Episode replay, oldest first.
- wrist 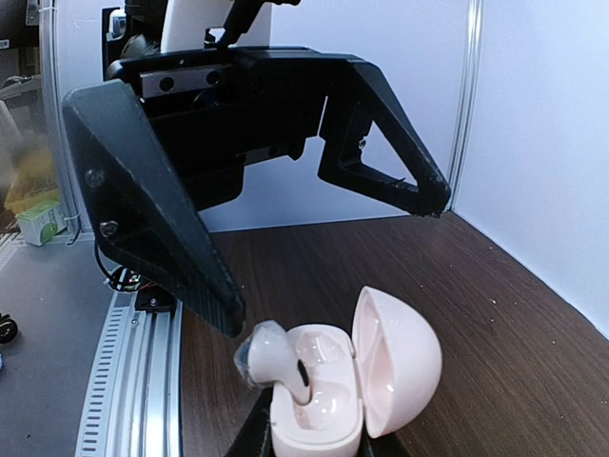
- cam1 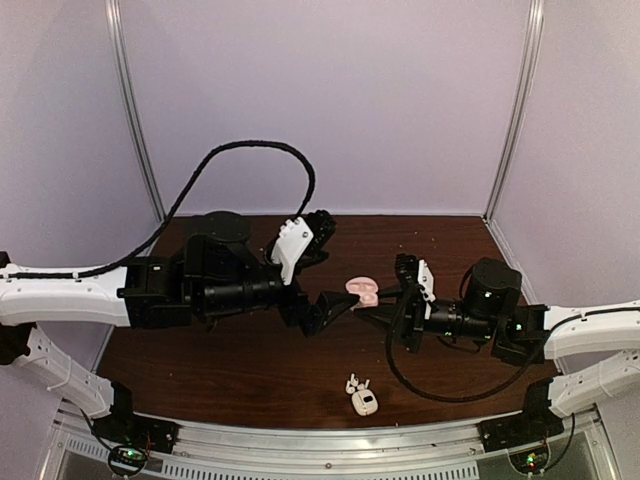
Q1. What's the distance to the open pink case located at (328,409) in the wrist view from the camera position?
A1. around 6.6 cm

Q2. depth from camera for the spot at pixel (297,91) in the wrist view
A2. around 13.3 cm

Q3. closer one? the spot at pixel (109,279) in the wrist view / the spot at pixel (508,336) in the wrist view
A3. the spot at pixel (508,336) in the wrist view

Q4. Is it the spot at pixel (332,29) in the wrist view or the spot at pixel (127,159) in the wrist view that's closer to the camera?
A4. the spot at pixel (127,159) in the wrist view

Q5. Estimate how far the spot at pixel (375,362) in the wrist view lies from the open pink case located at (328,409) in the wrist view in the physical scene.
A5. around 1.6 cm

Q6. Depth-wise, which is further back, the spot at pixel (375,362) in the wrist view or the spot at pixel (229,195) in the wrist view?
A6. the spot at pixel (229,195) in the wrist view

